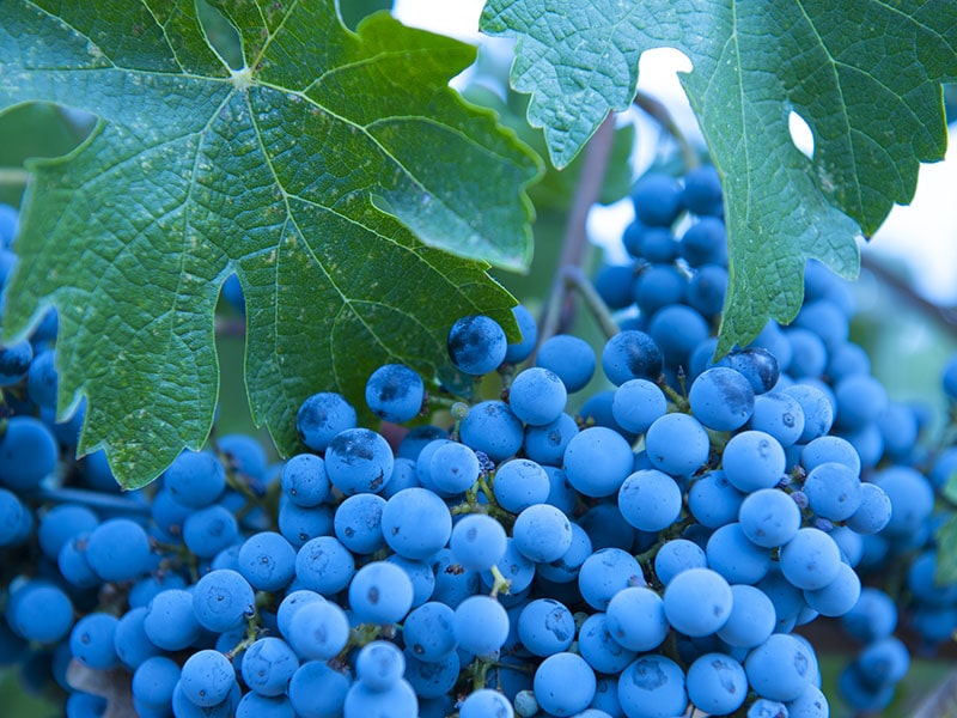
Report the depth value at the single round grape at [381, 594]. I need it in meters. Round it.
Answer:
It's about 0.29m away.
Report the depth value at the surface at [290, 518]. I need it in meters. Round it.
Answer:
It's about 0.32m away.
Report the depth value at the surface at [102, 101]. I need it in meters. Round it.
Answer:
It's about 0.33m away.
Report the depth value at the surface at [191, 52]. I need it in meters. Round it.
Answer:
It's about 0.34m away.
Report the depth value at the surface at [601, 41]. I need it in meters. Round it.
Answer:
It's about 0.33m away.
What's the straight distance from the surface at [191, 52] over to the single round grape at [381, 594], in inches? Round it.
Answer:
Best guess: 5in.
